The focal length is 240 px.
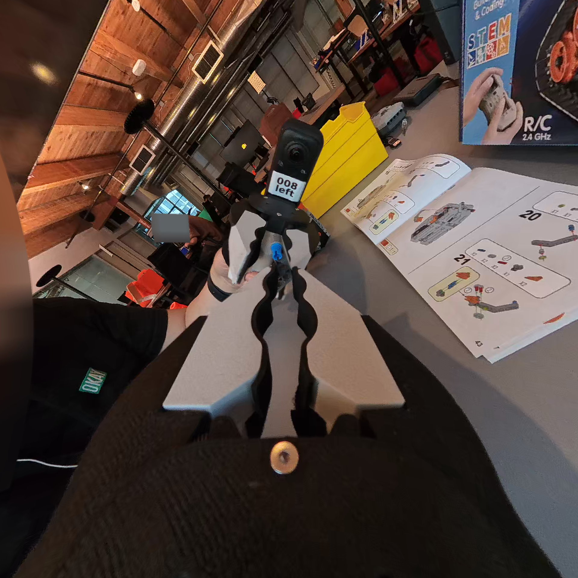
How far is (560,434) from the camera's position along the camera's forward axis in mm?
111

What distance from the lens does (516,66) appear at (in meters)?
0.188

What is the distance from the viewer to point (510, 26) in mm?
183

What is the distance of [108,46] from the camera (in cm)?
334.7

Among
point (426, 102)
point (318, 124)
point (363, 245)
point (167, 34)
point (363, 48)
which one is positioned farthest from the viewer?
point (167, 34)

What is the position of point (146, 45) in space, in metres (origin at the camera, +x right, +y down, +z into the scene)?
(-2.530, -4.331, 4.305)

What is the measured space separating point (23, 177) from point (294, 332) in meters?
4.137

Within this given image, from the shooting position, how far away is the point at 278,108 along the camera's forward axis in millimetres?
2454

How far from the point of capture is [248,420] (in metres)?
0.239

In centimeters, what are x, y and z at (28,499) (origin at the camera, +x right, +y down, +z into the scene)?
(-26.7, 21.6, 24.8)

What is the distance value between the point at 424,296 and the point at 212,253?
3.280 metres

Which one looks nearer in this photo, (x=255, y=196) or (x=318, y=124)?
(x=255, y=196)

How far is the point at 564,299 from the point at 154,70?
6398mm

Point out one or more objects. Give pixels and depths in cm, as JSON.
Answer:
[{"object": "blue product box", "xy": [516, 72], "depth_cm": 18.9}, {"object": "yellow bin", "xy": [344, 162], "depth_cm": 45.2}, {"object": "blue pin", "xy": [275, 250], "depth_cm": 15.5}, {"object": "grey table", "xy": [518, 427], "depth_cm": 12.2}, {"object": "open instruction booklet", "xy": [469, 250], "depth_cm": 20.3}]

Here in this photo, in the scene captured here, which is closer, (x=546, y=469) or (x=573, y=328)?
(x=546, y=469)

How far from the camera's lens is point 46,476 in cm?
26.8

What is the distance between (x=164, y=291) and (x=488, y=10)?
2.828 meters

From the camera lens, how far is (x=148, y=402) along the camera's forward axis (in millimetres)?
65
